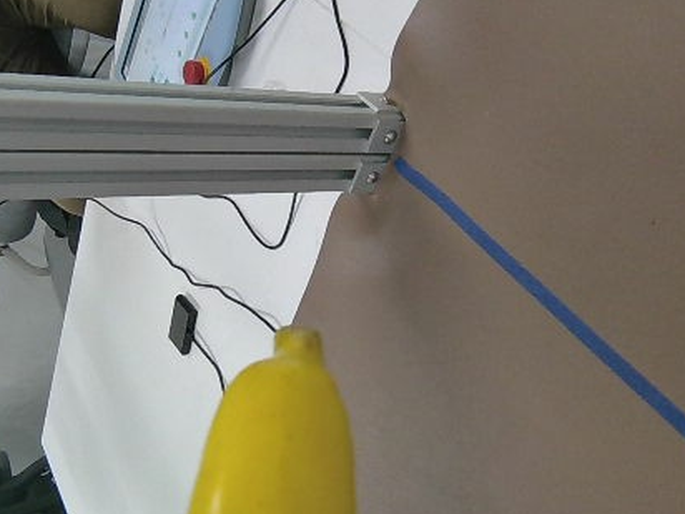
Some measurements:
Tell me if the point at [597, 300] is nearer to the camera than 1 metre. yes
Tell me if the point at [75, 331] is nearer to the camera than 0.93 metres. no
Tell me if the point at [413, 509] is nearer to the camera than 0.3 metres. no
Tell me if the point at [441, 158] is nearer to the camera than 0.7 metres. yes
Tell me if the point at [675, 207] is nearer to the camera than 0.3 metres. no
